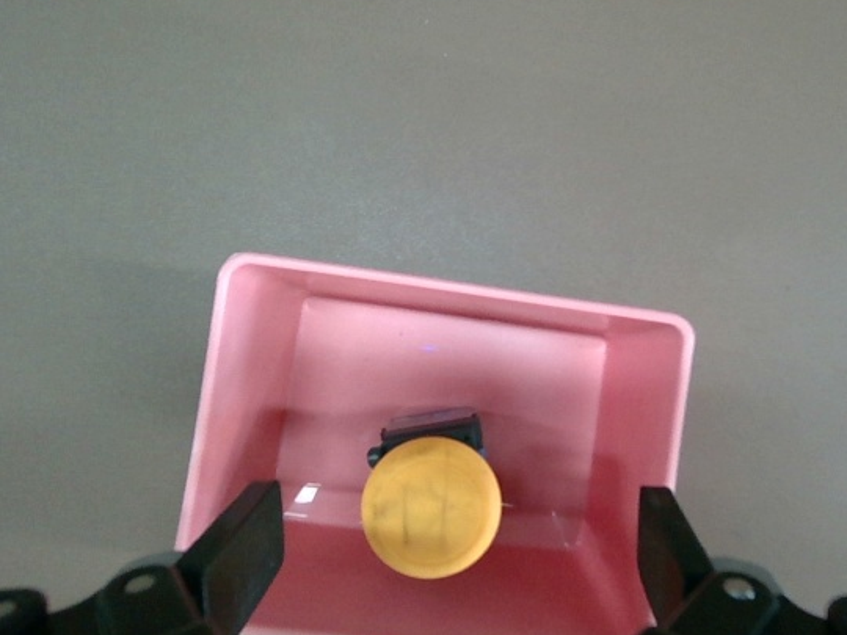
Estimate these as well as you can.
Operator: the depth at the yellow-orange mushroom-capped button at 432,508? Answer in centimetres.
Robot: 16.7 centimetres
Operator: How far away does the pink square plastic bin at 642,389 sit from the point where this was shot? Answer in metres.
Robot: 0.216 metres
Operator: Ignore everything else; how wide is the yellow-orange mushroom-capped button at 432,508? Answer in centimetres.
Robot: 3.9 centimetres
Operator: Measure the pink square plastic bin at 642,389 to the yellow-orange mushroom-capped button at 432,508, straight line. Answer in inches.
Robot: 3.5 inches
